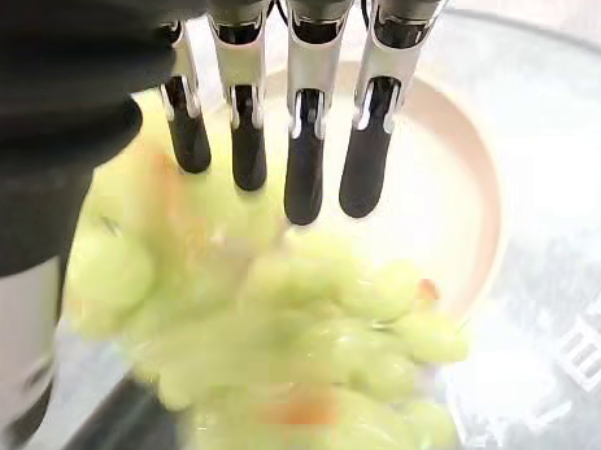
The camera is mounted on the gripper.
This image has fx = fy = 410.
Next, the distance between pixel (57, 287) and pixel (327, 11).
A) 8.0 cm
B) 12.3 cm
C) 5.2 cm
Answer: A)
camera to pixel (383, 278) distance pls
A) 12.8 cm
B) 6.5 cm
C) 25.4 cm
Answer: A)
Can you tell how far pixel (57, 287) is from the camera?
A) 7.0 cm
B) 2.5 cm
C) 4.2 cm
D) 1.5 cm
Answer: A)
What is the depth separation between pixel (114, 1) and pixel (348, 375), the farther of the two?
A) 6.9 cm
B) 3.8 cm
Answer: A)
